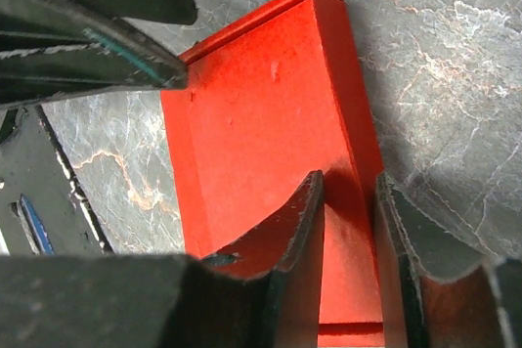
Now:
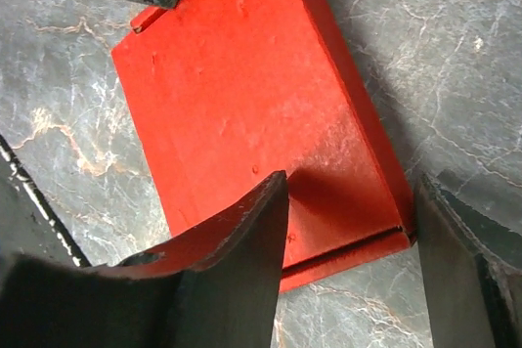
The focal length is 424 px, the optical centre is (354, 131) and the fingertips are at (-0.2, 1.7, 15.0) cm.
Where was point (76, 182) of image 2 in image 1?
[126, 211]
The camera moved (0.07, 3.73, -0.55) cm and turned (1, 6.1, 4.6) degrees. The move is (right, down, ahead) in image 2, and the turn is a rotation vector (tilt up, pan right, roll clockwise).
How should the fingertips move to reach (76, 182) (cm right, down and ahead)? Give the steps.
Match in image 1: (126, 211)
Lens distortion: small
With the camera's turn undone = (126, 211) rotated by (-1, -6.1, -4.6) degrees = (71, 245)
Parallax in y = 245 − 182 = 63 px
Pixels from centre = 245 − 131 = 114 px
Depth = (focal length × move down − pixels from centre × move ahead) / parallax = (424 × 3.73 − 114 × (-0.55)) / 63 = (1581.52 − (-62.7)) / 63 = 1644.22 / 63 = 26.1 cm
Right of the camera ≈ -17.3 cm
Down from the camera ≈ 3.2 cm
Offset = (right, down, depth) − fingertips = (-17.3, 3.2, 26.1) − (-0.2, 1.7, 15.0) = (-17.1, 1.5, 11.1) cm
Is that point where the fingertips would close? no
